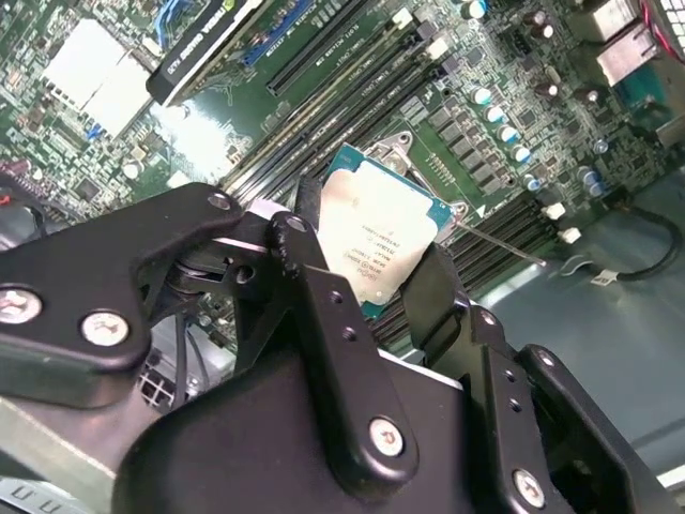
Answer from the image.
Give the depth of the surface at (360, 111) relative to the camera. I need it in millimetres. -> 231 millimetres
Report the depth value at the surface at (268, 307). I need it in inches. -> 3.9 inches
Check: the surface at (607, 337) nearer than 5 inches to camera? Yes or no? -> no
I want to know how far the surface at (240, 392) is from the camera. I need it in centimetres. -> 6.5 centimetres
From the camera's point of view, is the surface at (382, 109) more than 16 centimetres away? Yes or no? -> yes
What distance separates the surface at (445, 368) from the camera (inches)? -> 4.3 inches
